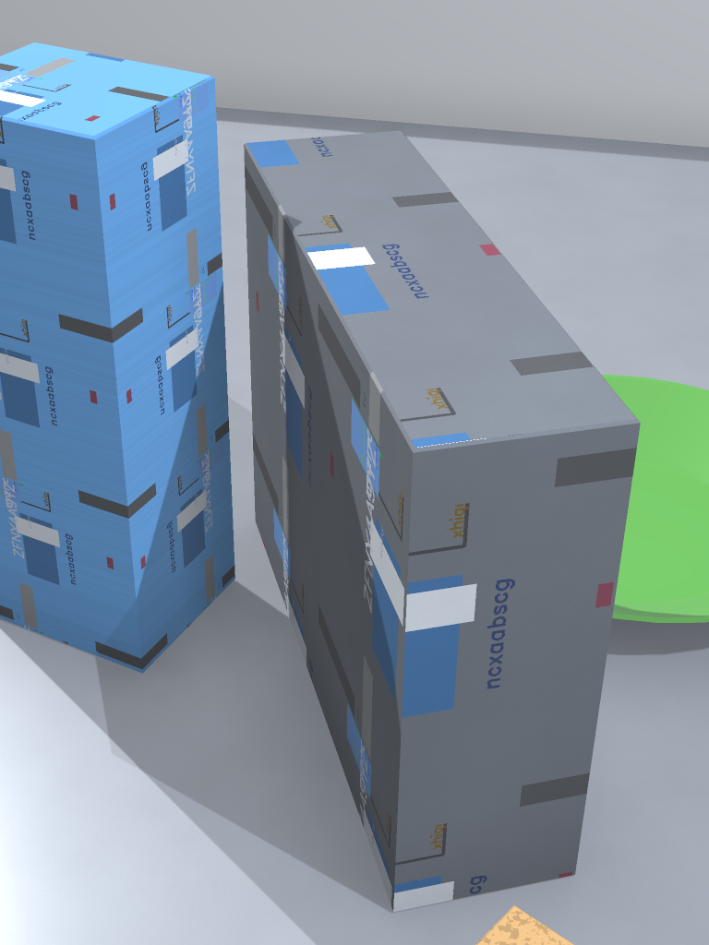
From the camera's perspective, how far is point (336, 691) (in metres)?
0.47

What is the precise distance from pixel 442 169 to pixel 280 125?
0.444 ft

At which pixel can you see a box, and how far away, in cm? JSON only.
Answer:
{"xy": [432, 511], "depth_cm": 35.2}

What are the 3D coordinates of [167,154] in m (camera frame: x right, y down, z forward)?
(-0.058, -0.099, 0.444)

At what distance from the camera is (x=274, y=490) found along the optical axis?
543mm

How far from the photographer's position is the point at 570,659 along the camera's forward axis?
393mm

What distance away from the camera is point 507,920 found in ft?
1.20

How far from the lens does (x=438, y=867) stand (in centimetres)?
42.6

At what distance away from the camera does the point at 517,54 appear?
0.97m

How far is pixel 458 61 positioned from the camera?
38.52 inches

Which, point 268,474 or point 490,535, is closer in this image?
point 490,535

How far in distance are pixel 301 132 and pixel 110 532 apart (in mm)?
564

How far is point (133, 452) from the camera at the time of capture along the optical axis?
47.3cm

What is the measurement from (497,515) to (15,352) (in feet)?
0.62

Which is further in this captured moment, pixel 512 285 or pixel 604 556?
pixel 512 285

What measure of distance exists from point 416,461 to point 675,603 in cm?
23.9

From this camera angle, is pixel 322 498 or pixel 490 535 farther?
pixel 322 498

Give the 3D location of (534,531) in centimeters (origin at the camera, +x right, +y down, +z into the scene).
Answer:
(4.6, 1.5, 36.4)
